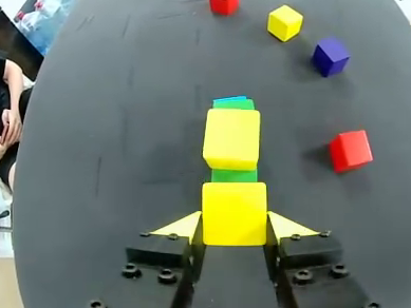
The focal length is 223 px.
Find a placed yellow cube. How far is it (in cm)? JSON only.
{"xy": [232, 138], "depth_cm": 12.4}
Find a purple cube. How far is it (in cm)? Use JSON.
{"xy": [329, 56], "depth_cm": 21.7}
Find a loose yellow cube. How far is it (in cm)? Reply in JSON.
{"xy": [284, 22], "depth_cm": 23.6}
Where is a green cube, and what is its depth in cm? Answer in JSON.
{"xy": [232, 174], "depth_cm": 14.1}
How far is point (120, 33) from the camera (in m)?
0.29
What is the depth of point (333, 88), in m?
0.24
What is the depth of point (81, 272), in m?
0.17
